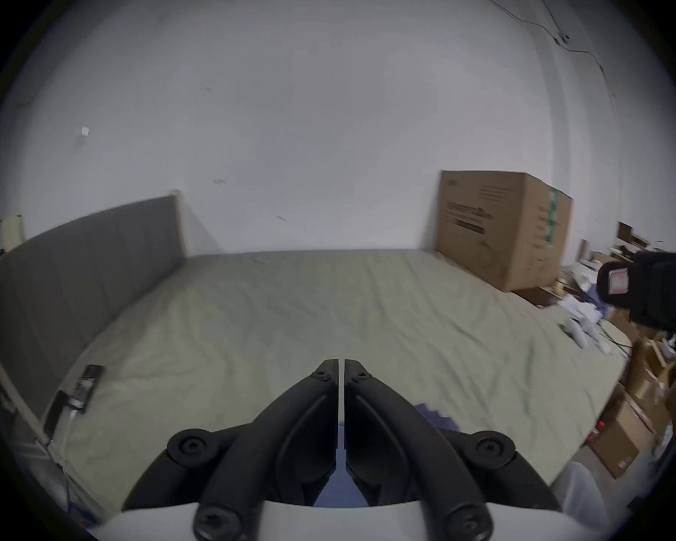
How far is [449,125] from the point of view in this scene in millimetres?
961

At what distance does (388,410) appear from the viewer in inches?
2.48

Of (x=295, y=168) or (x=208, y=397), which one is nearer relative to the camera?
(x=208, y=397)

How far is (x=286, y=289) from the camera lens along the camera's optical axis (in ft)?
2.290

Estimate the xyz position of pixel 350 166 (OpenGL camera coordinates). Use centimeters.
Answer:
(6.2, 54.4, -102.4)

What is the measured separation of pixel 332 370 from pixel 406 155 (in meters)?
1.222

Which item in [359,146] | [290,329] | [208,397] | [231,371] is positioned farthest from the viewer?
[359,146]

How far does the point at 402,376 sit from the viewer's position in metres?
0.365

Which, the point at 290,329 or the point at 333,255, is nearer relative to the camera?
the point at 290,329

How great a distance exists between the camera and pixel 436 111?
0.923 meters

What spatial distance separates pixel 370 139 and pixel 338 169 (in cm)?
24.8

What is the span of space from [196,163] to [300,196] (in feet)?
2.040

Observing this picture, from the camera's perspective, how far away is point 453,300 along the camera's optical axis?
25.25 inches

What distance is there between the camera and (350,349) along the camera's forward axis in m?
0.441

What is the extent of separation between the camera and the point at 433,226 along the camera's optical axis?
1.215 metres

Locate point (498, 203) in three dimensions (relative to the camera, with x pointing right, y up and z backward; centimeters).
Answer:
(68.3, 28.7, -70.6)

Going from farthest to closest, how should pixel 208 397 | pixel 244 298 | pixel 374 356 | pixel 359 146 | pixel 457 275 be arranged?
pixel 359 146 > pixel 457 275 > pixel 244 298 > pixel 374 356 > pixel 208 397

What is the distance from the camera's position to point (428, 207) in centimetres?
116.6

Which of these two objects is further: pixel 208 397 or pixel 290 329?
pixel 290 329

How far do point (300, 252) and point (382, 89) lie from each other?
3.330ft

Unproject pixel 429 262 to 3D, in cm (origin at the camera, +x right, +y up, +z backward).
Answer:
(45.9, 4.2, -100.2)

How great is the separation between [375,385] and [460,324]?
21.59 inches

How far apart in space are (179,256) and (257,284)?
2.008ft
